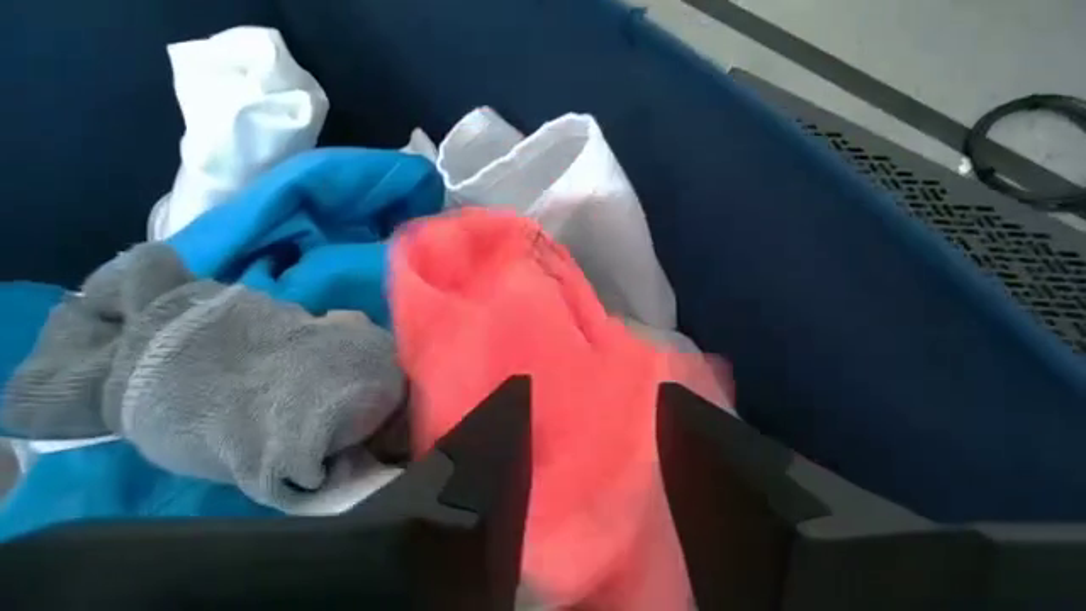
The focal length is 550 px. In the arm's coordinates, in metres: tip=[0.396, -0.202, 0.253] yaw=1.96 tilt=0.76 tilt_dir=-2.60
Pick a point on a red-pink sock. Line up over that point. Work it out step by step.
Red-pink sock: at (508, 355)
Spot straight below the gripper: (602, 423)
Error right in the image ≈ -0.022 m
Error up in the image ≈ 0.015 m
Image right, in the arm's axes = (cos(yaw), sin(yaw)) = (cos(1.96), sin(1.96)) = (-0.379, 0.925)
Image up, in the arm's axes = (-sin(yaw), cos(yaw)) = (-0.925, -0.379)
Move = error right * image right + error up * image up = -0.022 * (-0.379, 0.925) + 0.015 * (-0.925, -0.379) = (-0.006, -0.026) m
Goal = tip + move = (0.396, -0.202) + (-0.006, -0.026) = (0.390, -0.228) m
Distance to move = sqrt((-0.006)^2 + (-0.026)^2) = 0.027 m
Lined up already (within 0.02 m)? 0.027 >= 0.02, so no
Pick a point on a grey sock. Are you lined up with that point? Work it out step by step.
Grey sock: at (202, 391)
Spot straight below the gripper: (602, 423)
Error right in the image ≈ -0.095 m
Error up in the image ≈ 0.006 m
Image right, in the arm's axes = (cos(yaw), sin(yaw)) = (cos(1.96), sin(1.96)) = (-0.379, 0.925)
Image up, in the arm's axes = (-sin(yaw), cos(yaw)) = (-0.925, -0.379)
Move = error right * image right + error up * image up = -0.095 * (-0.379, 0.925) + 0.006 * (-0.925, -0.379) = (0.030, -0.090) m
Goal = tip + move = (0.396, -0.202) + (0.030, -0.090) = (0.426, -0.292) m
Distance to move = sqrt(0.030^2 + (-0.090)^2) = 0.095 m
Lined up (within 0.02 m)? 0.095 >= 0.02, so no
